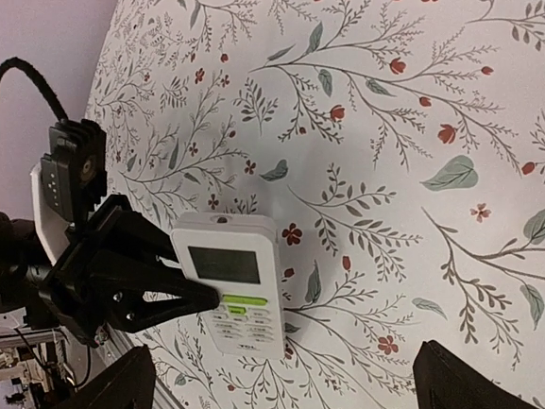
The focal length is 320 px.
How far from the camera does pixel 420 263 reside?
0.177m

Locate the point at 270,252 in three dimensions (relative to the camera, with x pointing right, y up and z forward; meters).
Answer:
(-0.001, -0.024, 0.158)

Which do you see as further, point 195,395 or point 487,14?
point 195,395

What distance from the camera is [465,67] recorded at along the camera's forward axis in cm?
15.6

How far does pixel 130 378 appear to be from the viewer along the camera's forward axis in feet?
0.258

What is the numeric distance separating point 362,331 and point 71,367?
0.897 m

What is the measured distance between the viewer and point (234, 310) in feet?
0.630

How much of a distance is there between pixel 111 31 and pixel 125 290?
1.830ft

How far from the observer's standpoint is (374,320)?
7.68 inches

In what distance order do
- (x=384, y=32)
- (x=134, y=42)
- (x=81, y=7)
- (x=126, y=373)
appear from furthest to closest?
(x=81, y=7)
(x=134, y=42)
(x=384, y=32)
(x=126, y=373)

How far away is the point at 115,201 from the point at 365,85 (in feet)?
0.644

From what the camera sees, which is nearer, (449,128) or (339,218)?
(449,128)

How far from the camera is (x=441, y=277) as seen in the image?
0.552 feet

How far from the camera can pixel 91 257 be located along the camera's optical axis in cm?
17.4

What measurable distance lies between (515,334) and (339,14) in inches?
9.67

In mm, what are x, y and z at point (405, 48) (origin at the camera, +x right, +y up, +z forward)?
(86, 101, 180)

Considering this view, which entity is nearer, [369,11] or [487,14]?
[487,14]

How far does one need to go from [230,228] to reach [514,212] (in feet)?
0.502

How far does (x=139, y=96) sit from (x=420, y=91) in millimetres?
369

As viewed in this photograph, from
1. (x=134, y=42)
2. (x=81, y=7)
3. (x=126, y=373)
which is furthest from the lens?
(x=81, y=7)

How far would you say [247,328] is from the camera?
20.3 cm

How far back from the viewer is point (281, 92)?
0.807 ft

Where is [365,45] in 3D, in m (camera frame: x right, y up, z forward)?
(0.064, 0.110, 0.199)
